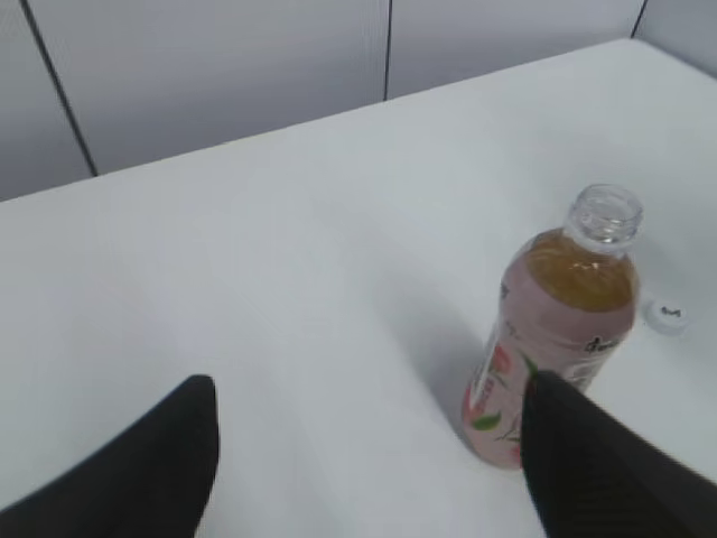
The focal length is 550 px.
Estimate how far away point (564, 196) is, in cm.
54.0
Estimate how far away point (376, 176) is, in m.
0.551
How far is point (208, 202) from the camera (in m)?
0.510
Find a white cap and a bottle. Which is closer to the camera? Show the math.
White cap: pixel (666, 316), depth: about 43.7 cm
Bottle: pixel (568, 286), depth: about 23.9 cm
Comparison: 23.9 < 43.7
Closer to the camera: bottle
